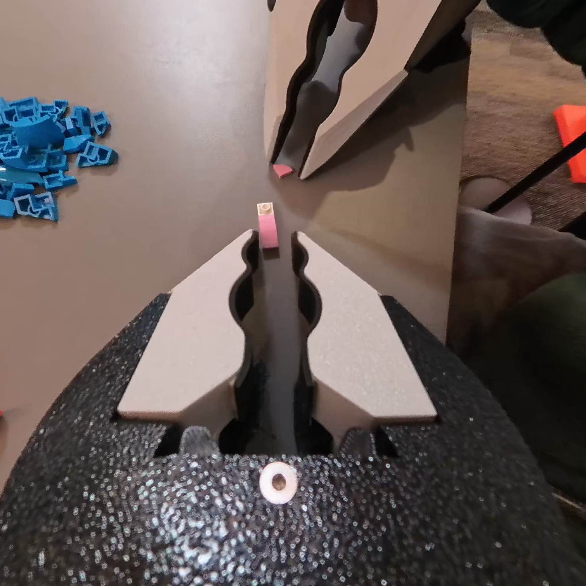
(1) Quick one: the surface at x=271, y=379 or the surface at x=438, y=238, which is farther out from the camera?
Solution: The surface at x=438, y=238
(2) Tell me how far into the scene the tan stud seen at x=265, y=208 sits, measured from the camera. Report lengths in millimeters.
Solution: 154 mm
(3) I need to know: is the surface at x=41, y=60 nearer the camera than the surface at x=319, y=396 is? (yes/no)
Solution: No
(4) Could you estimate how far the surface at x=456, y=108 is from the camera? Report lengths in millimeters.
Solution: 187 mm
(5) What's the depth of the surface at x=381, y=247 in this frame? Report lengths in millimeters.
Solution: 161 mm
(6) What's the distance from my viewpoint to the surface at x=388, y=118? Report lengths in millimeters.
Solution: 181 mm
(7) Estimate how far the tan stud seen at x=265, y=208 lies from the surface at x=381, y=247 in the physical scene. Report lengths in millimeters.
Solution: 62 mm
